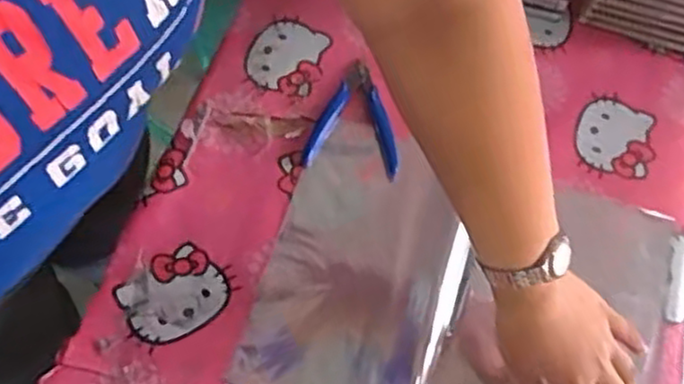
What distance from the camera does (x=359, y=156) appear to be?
63.9 cm

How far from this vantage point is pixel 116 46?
0.276 meters

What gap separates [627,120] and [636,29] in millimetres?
100

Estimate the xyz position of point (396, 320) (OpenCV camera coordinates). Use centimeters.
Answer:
(4.4, 10.5, 57.9)

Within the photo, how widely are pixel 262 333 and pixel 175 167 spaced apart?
0.546ft

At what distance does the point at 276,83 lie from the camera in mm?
668

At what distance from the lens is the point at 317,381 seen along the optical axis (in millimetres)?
553

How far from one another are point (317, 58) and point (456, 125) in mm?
301

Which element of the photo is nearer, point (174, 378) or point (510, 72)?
point (510, 72)

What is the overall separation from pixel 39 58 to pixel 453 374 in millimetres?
416

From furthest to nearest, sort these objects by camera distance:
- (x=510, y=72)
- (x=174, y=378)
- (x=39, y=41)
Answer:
(x=174, y=378) > (x=510, y=72) > (x=39, y=41)

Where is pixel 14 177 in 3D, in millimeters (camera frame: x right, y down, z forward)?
(-125, -6, 272)

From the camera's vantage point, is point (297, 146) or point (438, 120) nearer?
point (438, 120)

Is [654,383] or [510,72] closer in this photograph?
[510,72]

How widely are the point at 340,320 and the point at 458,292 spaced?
10.0cm

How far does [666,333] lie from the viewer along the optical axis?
0.586m

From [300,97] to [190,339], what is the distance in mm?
242

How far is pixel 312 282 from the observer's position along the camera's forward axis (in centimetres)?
59.0

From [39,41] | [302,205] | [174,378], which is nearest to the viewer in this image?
[39,41]

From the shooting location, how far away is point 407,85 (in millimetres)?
396

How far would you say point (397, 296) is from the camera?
23.18 inches

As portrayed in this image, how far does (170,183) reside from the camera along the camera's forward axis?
617 millimetres

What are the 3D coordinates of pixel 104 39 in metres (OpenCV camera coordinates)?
(-0.090, -0.058, 0.271)
